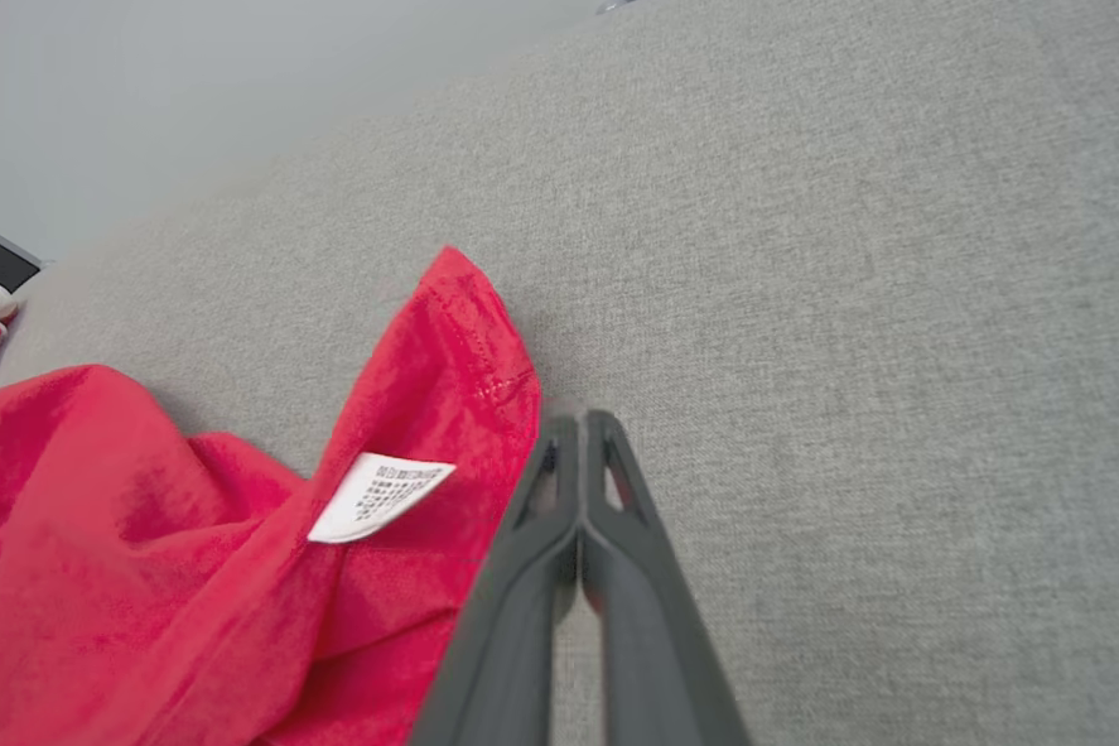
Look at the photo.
Let me know the depth of the white label at (386, 482). (Unit: meters)
0.152 meters
In this image, is the white label at (386, 482) narrower than 0.073 meters? (yes/no)
yes
I want to know how far the garment at (184, 644) is from the camera. (Unit: meters)
0.159 meters
